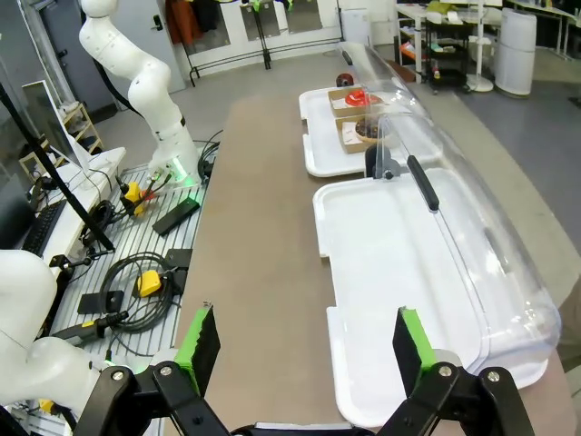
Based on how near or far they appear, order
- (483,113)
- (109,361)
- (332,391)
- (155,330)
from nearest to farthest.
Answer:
(332,391)
(109,361)
(155,330)
(483,113)

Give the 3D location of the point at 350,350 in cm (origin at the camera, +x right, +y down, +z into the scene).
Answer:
(8.4, 17.6, 44.0)

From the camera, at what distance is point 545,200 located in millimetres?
1663

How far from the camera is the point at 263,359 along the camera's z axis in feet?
1.513

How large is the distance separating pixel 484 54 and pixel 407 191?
3.467 m

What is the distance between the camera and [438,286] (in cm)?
48.0

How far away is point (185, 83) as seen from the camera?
3.916m

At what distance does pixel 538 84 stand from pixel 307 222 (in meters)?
3.877

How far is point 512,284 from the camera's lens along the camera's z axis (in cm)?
27.5

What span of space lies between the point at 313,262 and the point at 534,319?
0.377 meters

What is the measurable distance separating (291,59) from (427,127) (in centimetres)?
397.9

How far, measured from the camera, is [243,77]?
3.741 metres

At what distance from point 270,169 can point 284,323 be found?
0.408 meters

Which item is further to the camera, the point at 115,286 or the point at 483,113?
the point at 483,113

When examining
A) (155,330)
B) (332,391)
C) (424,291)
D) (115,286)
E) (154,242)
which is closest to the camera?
(332,391)

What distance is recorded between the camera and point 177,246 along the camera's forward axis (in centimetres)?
87.2

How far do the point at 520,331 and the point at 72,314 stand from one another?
979 millimetres

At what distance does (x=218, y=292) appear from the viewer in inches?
22.10

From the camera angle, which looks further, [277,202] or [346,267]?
[277,202]

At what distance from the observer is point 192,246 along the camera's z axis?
859mm

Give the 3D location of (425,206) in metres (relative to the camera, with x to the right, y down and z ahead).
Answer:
(0.256, -0.037, 0.596)

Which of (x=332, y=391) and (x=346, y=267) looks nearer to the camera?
(x=332, y=391)

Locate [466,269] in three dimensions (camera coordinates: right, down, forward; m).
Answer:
(0.169, 0.042, 0.286)
